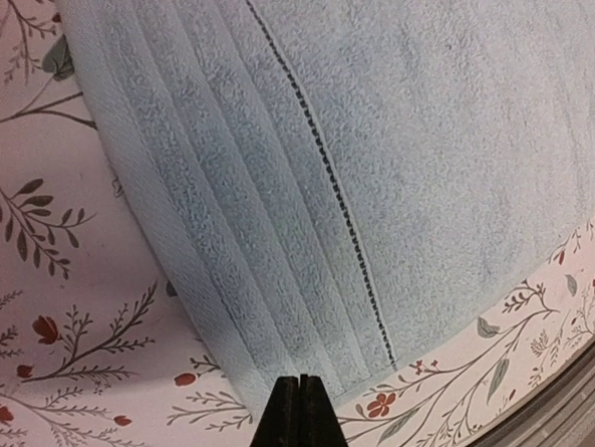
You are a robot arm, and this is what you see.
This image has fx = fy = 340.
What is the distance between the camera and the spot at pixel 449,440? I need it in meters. 0.17
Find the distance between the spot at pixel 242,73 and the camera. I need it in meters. 0.12
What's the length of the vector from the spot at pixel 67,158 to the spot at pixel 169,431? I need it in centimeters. 12
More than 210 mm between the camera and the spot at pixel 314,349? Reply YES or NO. NO
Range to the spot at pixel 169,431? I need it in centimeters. 12
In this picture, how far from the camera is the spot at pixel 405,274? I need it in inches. 6
